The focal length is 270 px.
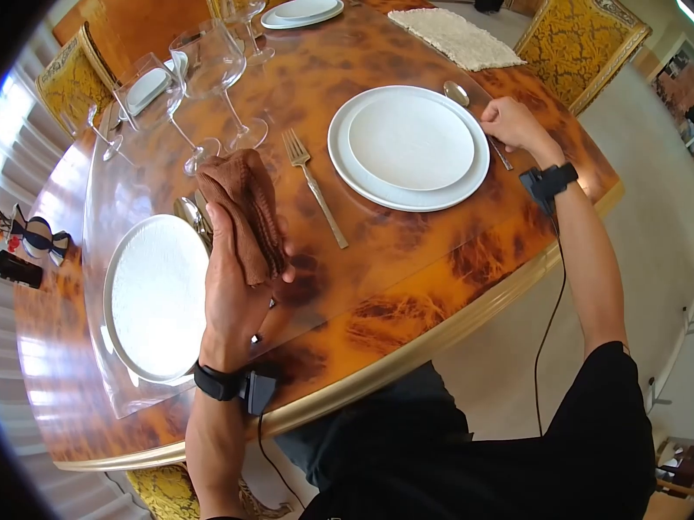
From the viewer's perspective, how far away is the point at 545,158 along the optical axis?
24.3cm

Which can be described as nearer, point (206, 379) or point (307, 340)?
point (206, 379)

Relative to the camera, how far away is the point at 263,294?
265mm

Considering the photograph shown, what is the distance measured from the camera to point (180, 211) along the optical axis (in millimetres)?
332

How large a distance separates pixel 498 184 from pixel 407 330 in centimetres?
25.3

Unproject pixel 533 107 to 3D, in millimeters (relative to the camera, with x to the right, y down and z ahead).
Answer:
(372, -318, 378)

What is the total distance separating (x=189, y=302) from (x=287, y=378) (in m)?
0.158

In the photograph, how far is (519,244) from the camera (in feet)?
1.027

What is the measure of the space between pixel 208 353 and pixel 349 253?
0.652 feet

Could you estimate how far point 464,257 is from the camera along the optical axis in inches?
12.40

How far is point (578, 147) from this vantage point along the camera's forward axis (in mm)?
352

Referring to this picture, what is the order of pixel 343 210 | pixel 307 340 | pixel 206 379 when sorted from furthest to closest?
pixel 343 210 → pixel 307 340 → pixel 206 379

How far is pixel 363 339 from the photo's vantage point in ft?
0.989

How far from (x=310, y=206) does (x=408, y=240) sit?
0.133 m

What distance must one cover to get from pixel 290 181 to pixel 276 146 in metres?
0.075

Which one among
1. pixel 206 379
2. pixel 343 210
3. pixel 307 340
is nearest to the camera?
pixel 206 379

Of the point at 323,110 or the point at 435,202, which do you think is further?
the point at 323,110

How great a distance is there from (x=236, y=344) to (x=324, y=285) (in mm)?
127

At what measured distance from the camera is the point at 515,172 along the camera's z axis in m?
0.337

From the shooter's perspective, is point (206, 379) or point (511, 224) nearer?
point (206, 379)

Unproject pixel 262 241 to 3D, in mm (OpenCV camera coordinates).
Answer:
(-77, -16, 232)

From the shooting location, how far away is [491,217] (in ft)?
1.066

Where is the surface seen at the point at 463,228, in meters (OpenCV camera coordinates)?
(0.152, -0.042, 0.324)
